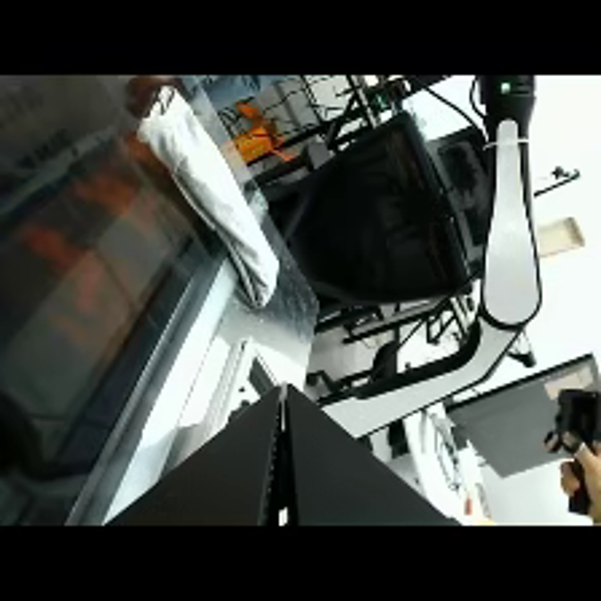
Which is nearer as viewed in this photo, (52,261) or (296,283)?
(52,261)

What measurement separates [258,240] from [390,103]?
5.125 ft

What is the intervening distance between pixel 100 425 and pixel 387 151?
3.808ft

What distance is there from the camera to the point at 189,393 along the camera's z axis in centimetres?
78.5

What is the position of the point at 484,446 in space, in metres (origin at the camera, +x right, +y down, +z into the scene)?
(0.585, 0.390, 1.845)

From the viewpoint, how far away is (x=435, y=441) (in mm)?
1904

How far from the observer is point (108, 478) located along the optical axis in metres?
0.615

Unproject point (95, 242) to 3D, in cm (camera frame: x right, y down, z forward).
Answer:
(-20.3, -7.5, 70.9)

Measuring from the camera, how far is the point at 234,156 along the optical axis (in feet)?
3.706

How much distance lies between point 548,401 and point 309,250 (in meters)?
0.735

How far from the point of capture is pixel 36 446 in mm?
548

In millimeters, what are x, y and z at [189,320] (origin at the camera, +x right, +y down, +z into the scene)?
(-118, 13, 839)

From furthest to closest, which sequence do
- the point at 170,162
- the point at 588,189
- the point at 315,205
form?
the point at 588,189, the point at 315,205, the point at 170,162

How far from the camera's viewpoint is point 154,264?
80.4 centimetres

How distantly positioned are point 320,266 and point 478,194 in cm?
45.7

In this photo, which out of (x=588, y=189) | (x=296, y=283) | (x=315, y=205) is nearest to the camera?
(x=296, y=283)

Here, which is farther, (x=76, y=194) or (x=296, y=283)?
(x=296, y=283)

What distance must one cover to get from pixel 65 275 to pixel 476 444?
4.791ft

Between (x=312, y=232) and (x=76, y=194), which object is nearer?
(x=76, y=194)

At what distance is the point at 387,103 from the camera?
7.858ft

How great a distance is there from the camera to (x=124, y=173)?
80.3 cm

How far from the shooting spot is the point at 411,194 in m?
1.600

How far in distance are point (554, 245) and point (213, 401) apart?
5.013 metres
